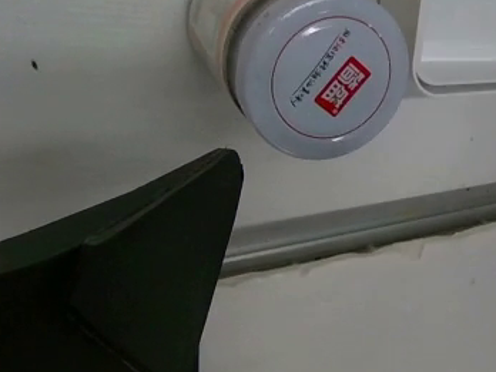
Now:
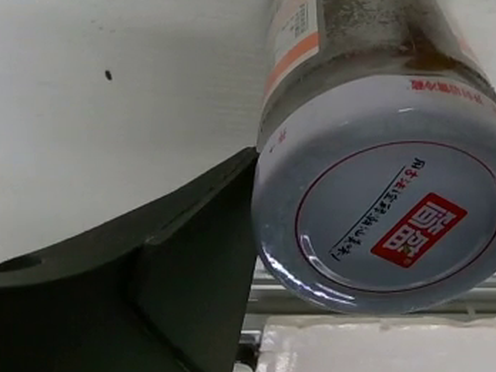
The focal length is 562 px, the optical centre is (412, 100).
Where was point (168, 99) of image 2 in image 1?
[89, 77]
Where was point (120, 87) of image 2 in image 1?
[46, 79]
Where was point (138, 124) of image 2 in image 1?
[65, 105]
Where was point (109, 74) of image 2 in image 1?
[35, 64]
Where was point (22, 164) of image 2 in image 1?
out of view
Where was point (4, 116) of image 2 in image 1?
out of view
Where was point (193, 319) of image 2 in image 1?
on the gripper
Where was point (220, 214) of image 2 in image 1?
on the gripper
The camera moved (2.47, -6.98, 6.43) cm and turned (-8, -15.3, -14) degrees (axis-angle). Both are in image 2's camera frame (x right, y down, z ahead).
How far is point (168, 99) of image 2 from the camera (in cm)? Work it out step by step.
Match in image 1: (89, 77)
Lens distortion: small
Without the rotation = (89, 77) rotated by (8, 15.3, 14) degrees = (282, -50)
Disparity in y = -50 − 99 = -149 px
Pixels from centre = -50 − 100 = -150 px
Depth = (focal length × move down − pixels from centre × move ahead) / disparity = (562 × (-6.98) − (-150) × 6.43) / (-149) = (-3922.76 − (-964.5)) / (-149) = -2958.26 / (-149) = 19.9 cm
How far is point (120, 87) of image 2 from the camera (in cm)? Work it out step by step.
Match in image 1: (46, 79)
Lens distortion: too large to triangulate
Depth ≈ 19.2 cm
